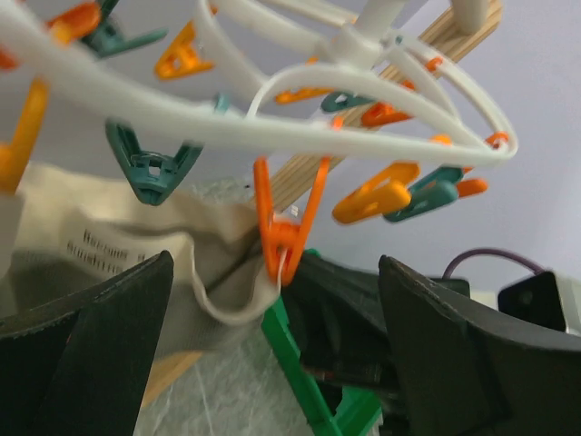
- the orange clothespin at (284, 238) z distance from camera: 6.0 inches
